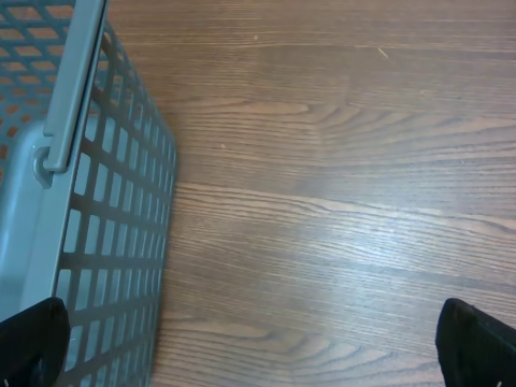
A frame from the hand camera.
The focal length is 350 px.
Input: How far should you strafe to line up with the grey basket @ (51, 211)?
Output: 10.4 cm to the left
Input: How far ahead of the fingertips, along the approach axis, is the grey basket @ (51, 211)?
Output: 9.0 cm
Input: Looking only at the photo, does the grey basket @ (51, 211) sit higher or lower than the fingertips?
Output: higher
